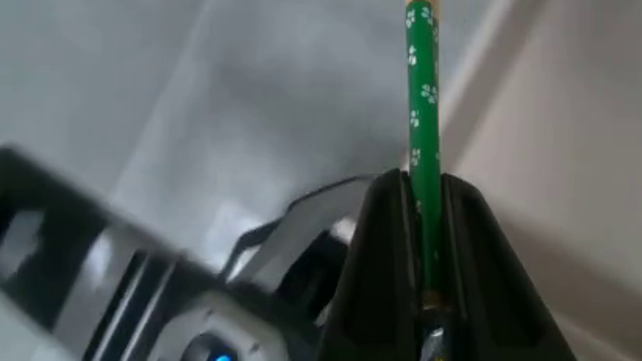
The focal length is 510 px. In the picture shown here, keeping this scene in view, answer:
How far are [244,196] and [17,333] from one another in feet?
2.624

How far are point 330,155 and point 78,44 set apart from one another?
1.923 feet

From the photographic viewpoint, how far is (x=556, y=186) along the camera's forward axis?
1.955 feet

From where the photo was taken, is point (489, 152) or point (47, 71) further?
point (47, 71)

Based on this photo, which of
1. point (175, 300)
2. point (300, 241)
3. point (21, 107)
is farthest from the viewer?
point (21, 107)

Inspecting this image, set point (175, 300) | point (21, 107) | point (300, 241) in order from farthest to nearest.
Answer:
1. point (21, 107)
2. point (300, 241)
3. point (175, 300)

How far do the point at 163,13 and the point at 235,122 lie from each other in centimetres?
30.6

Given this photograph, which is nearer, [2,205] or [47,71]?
[2,205]

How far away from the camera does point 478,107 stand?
60.8 cm

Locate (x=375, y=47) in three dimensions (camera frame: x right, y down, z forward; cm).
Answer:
(12.7, -30.2, 116.8)

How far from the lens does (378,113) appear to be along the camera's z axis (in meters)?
1.140

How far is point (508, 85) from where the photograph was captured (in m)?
0.633

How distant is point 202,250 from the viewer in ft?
4.253

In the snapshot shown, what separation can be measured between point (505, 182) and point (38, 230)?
1.711 feet

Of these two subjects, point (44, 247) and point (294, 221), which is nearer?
point (44, 247)

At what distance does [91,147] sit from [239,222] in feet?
1.338

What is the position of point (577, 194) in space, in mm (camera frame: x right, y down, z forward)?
(310, 16, 585)

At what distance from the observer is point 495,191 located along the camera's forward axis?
0.625 m

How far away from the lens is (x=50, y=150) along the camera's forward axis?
1.242 metres

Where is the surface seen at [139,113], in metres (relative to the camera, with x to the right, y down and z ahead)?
(-0.457, -0.171, 1.380)

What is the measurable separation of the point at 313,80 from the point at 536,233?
2.451 ft

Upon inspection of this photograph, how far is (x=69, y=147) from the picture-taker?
1.273 metres

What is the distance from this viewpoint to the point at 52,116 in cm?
120.7
